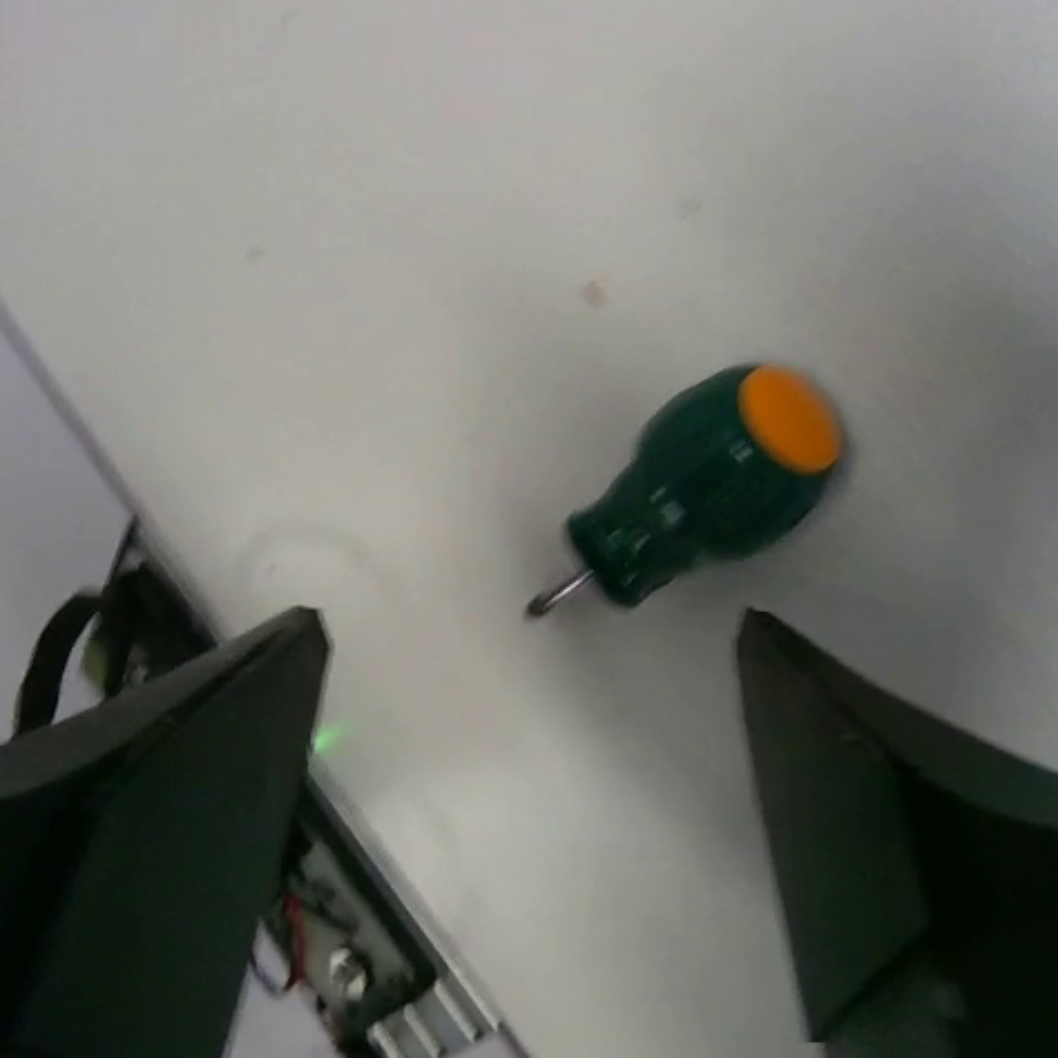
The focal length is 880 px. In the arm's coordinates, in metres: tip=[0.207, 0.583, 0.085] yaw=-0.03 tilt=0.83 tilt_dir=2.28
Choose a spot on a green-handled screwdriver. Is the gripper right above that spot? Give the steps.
Green-handled screwdriver: pixel (737, 456)
Where the gripper would land: (640, 575)
Offset right in the picture: about 0.021 m
Offset up in the picture: about 0.028 m
Picture right, in the arm's axes = (cos(yaw), sin(yaw)) = (cos(-0.03), sin(-0.03)) = (1.000, -0.030)
Picture up, in the arm's axes = (-sin(yaw), cos(yaw)) = (0.030, 1.000)
Move = offset right * picture right + offset up * picture up = 0.021 * (1.000, -0.030) + 0.028 * (0.030, 1.000) = (0.022, 0.027) m
Goal = tip + move = (0.207, 0.583) + (0.022, 0.027) = (0.229, 0.610) m
Distance to move = sqrt(0.022^2 + 0.027^2) = 0.035 m
Lined up (within 0.02 m)? 0.035 >= 0.02, so no
